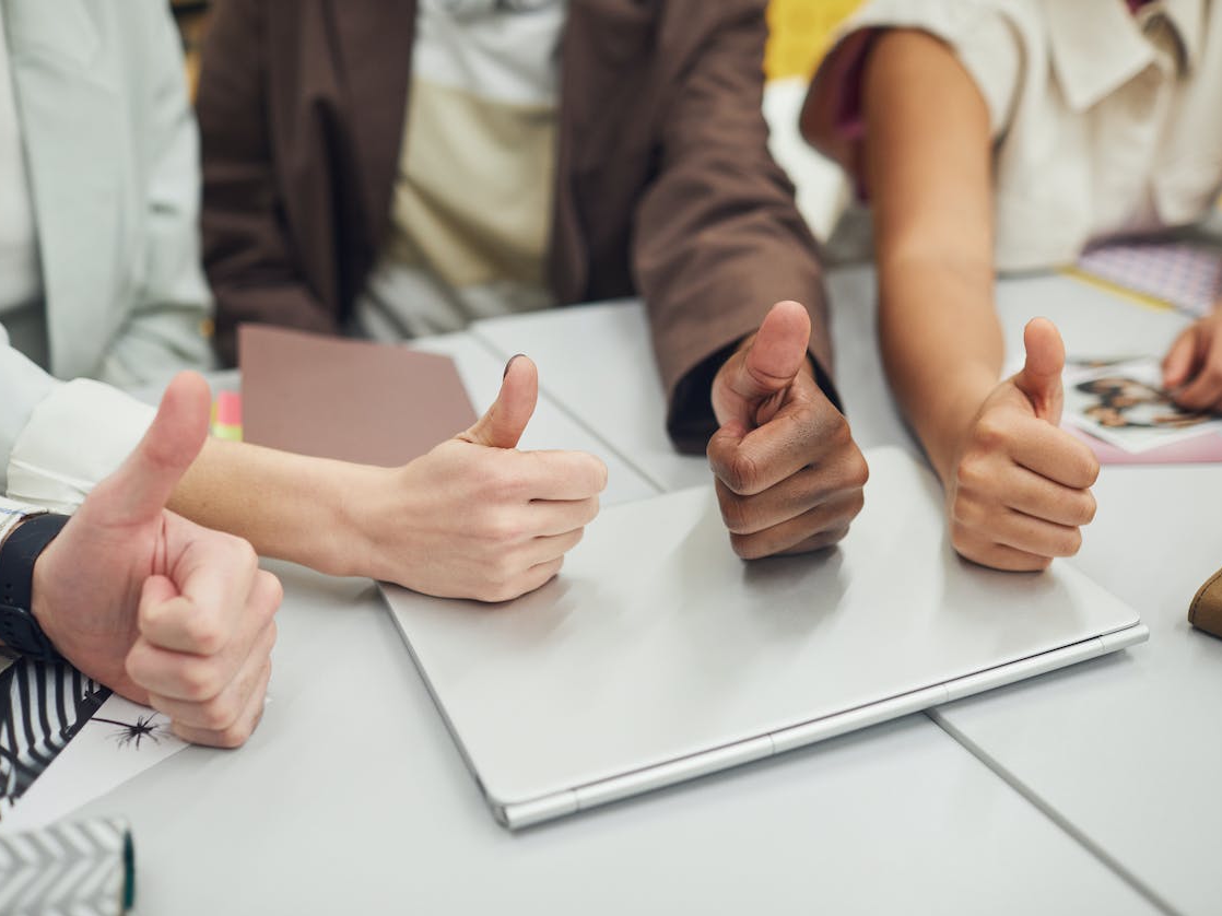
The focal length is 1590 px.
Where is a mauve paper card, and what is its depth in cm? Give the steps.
Position in the image: (347, 397)
Opposite edges: (243, 379), (472, 417)
Apparent size = sqrt((472 - 243)^2 + (417 - 379)^2) = 232 px
True size ≈ 14.4 cm
Depth = focal length * true size / apparent size = 1590 * 14.4 / 232 = 98.7 cm
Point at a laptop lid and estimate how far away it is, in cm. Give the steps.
Position in the image: (730, 644)
Opposite edges: (433, 694), (1132, 611)
Apparent size = sqrt((1132 - 433)^2 + (694 - 611)^2) = 704 px
True size ≈ 34.7 cm
Depth = focal length * true size / apparent size = 1590 * 34.7 / 704 = 78.4 cm
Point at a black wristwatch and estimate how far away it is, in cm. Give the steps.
Position in the image: (21, 588)
Opposite edges: (18, 652), (30, 518)
Apparent size = sqrt((30 - 18)^2 + (652 - 518)^2) = 135 px
True size ≈ 6.4 cm
Depth = focal length * true size / apparent size = 1590 * 6.4 / 135 = 75.4 cm
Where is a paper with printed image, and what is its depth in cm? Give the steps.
Position in the image: (1130, 407)
Opposite edges: (1065, 385), (1217, 429)
Apparent size = sqrt((1217 - 1065)^2 + (429 - 385)^2) = 158 px
True size ≈ 10.3 cm
Depth = focal length * true size / apparent size = 1590 * 10.3 / 158 = 103.7 cm
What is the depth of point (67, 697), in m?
0.767
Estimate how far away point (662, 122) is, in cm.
128.6
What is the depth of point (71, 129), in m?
1.045
